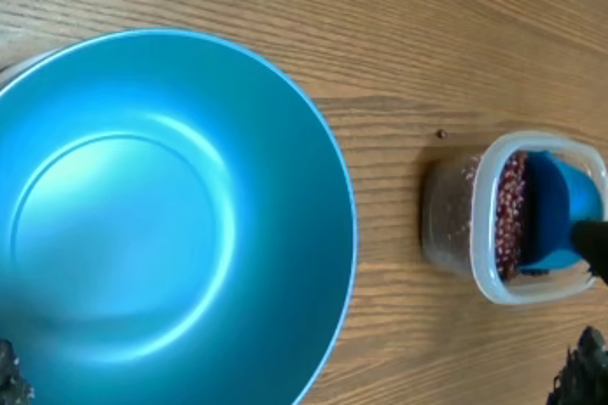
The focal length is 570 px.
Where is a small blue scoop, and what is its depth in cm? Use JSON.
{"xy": [566, 203], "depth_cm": 38.9}
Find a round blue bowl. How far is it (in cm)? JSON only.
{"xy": [135, 241], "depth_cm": 26.4}
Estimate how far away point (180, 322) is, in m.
0.275
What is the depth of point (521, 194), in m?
0.406
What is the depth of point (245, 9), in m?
0.336
